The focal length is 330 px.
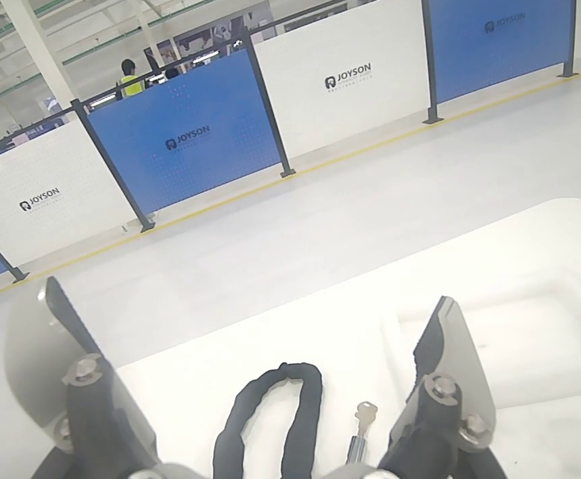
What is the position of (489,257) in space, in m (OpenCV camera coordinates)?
(0.335, 0.030, 0.561)

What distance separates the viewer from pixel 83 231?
304.3 centimetres

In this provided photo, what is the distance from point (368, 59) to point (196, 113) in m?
1.480

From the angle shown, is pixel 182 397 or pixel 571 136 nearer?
pixel 182 397

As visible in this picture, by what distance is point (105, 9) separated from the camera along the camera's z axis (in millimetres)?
4575

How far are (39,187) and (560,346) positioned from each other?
3.568 metres

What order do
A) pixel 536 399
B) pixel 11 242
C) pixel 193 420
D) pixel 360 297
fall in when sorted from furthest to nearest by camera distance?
pixel 11 242 → pixel 360 297 → pixel 193 420 → pixel 536 399

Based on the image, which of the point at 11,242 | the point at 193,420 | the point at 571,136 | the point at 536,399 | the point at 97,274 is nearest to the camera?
the point at 536,399

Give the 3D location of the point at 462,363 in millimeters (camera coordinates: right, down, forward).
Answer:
(53, 38, 97)

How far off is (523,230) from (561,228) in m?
0.056

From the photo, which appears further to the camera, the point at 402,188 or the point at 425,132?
the point at 425,132

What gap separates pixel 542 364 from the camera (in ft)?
1.180

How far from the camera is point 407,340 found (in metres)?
0.427

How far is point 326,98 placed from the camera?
2.946m

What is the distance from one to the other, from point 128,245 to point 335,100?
2.280 meters

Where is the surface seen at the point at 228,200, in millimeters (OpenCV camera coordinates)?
(-601, -370, 3172)

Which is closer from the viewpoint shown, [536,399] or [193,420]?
[536,399]

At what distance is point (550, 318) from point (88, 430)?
525 mm

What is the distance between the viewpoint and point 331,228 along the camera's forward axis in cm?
212.7

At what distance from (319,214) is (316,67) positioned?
1.304 meters

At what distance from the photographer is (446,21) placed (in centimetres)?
274.5

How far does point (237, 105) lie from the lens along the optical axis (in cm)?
286.1

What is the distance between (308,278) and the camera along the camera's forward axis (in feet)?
5.736
